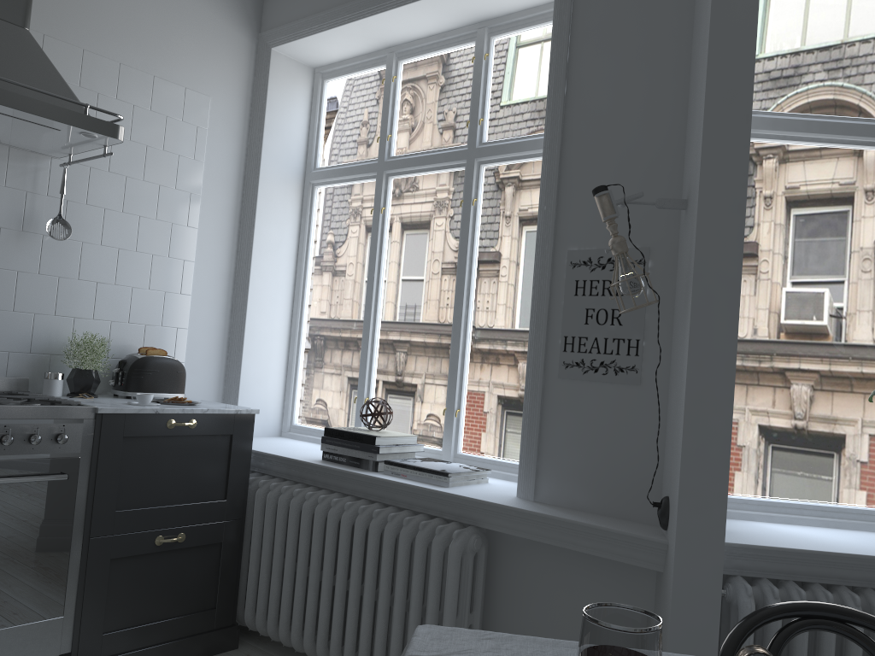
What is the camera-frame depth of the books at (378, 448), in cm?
329.9
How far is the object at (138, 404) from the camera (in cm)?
306.2
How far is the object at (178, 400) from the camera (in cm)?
326.2
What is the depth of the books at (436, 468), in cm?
306.4
